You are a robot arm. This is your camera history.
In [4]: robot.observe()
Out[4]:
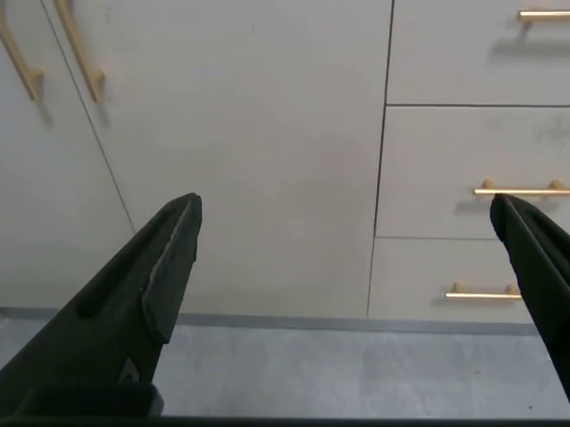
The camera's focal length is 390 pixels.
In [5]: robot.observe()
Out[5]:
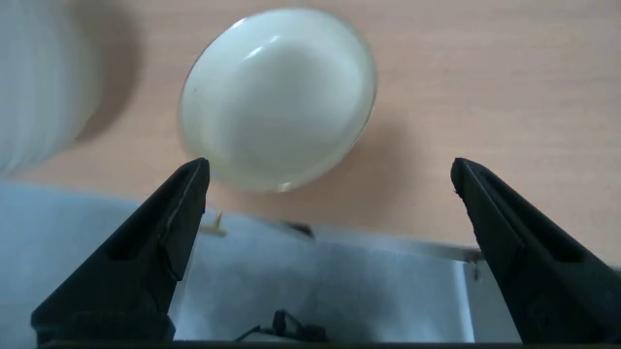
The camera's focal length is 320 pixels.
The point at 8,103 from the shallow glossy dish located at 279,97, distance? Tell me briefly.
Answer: Roughly 235 mm in a straight line.
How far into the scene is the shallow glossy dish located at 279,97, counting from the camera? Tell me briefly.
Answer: 272 mm or so.
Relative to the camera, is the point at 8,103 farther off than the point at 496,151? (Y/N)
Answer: Y
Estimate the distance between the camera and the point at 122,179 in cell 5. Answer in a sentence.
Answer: The camera is 289 mm from the point at 122,179 in cell 5.
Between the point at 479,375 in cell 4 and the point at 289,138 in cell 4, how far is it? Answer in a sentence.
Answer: The distance is about 565 mm.
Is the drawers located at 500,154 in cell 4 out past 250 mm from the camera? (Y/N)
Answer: Y
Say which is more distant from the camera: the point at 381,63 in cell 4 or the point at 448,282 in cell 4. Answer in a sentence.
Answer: I'd go with the point at 448,282 in cell 4.
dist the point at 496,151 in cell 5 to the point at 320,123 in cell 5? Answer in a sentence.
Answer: It comes to 132 mm.
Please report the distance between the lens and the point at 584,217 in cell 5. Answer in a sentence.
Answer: I'd say 199 mm.
